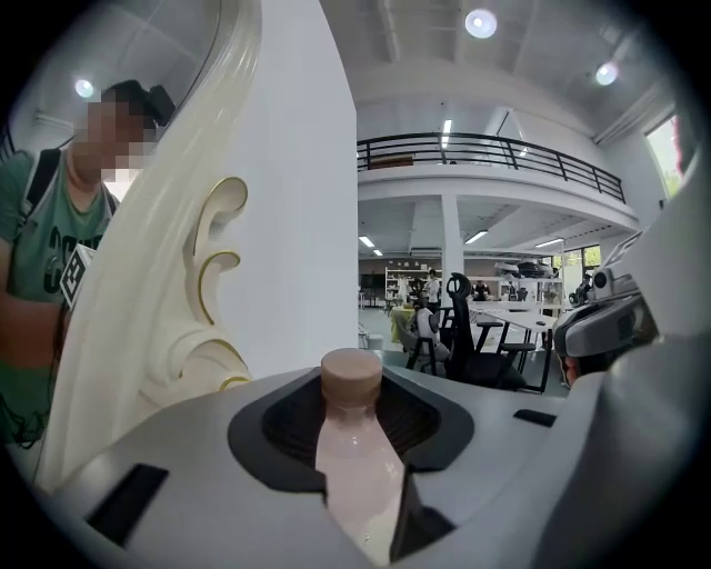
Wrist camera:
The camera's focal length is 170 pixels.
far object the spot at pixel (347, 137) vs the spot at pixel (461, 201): The spot at pixel (461, 201)
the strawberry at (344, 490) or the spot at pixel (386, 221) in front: Can't see any strawberry
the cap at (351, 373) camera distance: 0.09 m
